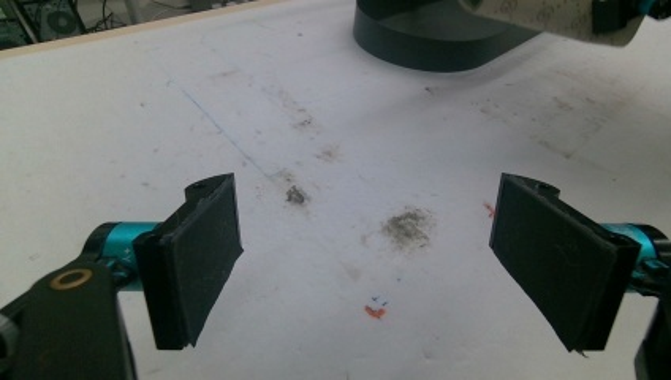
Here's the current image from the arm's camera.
lens-to-point (x=636, y=97) distance (mm)	318
farther target (point (x=435, y=235), point (x=625, y=84))	point (x=625, y=84)
camera-to-point (x=228, y=168) distance (mm)	221
distant one of point (x=271, y=293), point (x=592, y=154)	point (x=592, y=154)
camera depth of point (x=497, y=330) (mm)	158
measured distance point (x=592, y=154) to point (x=271, y=293) (mm)	252
